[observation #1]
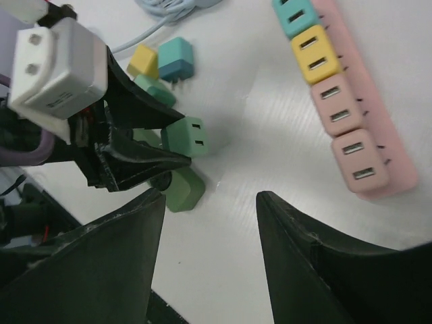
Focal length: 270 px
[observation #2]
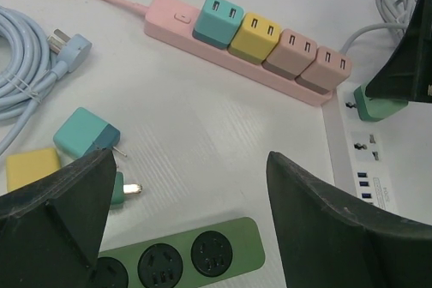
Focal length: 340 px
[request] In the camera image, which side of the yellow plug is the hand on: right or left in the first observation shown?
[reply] Left
